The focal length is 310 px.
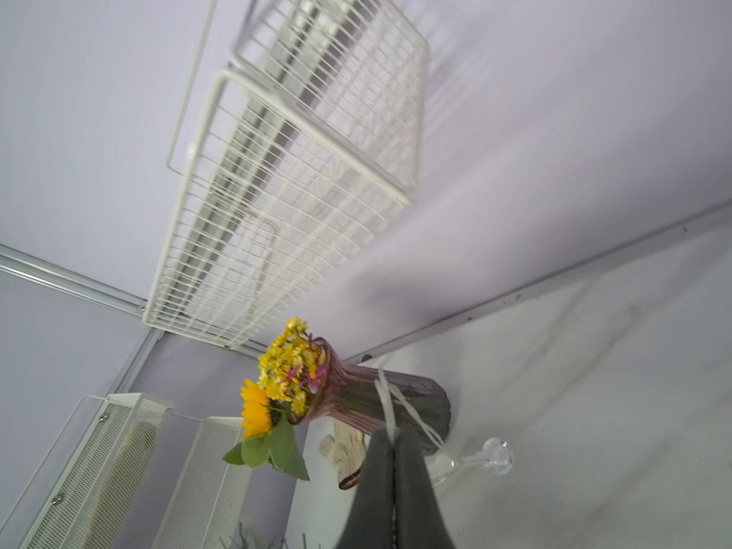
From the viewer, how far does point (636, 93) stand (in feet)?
0.768

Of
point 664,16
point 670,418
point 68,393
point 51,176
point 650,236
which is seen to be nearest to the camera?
point 664,16

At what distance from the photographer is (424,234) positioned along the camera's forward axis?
0.408 metres

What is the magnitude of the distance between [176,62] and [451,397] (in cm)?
48.9

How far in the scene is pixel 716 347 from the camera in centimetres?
24.8

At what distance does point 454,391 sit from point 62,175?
0.596 metres

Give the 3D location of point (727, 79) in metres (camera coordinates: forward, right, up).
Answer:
(0.214, 0.279, 0.140)

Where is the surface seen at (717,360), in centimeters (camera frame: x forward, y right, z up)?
(24.4, 30.1, -6.9)

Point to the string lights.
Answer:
[497, 457]

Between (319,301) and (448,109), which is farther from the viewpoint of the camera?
(319,301)

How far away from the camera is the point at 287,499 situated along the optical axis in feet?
2.448

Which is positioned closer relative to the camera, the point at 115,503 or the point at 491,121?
the point at 491,121

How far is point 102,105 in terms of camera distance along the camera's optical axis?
33.3 centimetres

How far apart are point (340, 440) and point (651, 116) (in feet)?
2.147

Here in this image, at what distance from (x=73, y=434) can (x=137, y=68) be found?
61.1cm

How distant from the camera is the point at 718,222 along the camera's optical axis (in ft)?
0.919

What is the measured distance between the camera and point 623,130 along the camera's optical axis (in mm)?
258

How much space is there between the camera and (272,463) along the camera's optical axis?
0.368 metres
